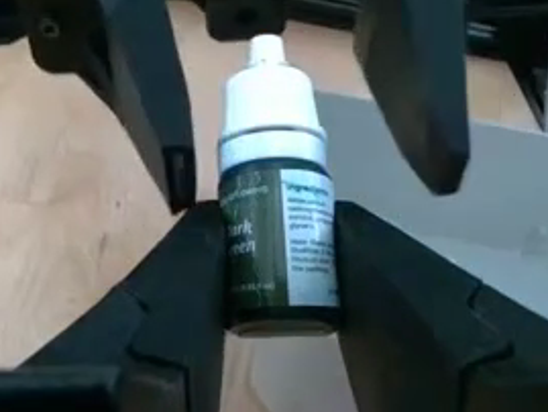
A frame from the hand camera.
The white cap seen at x=265, y=113 stays where it is. Does the small bottle need to move up or down in the image to get there?

up

For grasp planning: is the width of the small bottle less than 0.007 m? Return a boolean.

false

